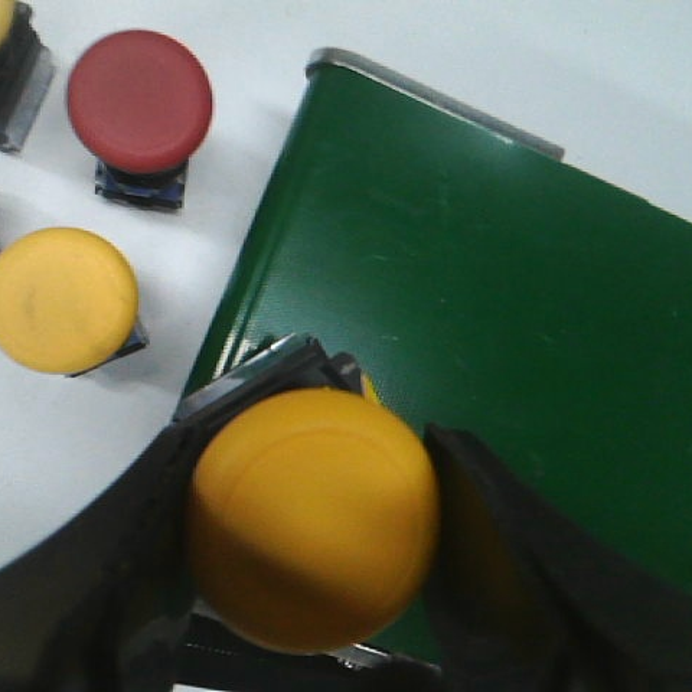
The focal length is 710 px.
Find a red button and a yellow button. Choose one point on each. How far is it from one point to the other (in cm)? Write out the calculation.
Red button: pixel (139, 92), depth: about 18.9 cm
Yellow button: pixel (62, 289), depth: about 18.3 cm
Offset in the image plane: about 5.6 cm
Depth offset = 18.9 - 18.3 = 0.6 cm
Straight-line distance = sqrt(offset in the image plane^2 + depth offset^2) = sqrt(5.6^2 + 0.6^2) = 5.6 cm
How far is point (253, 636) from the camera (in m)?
0.103
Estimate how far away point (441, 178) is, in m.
0.208
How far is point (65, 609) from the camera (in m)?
0.066
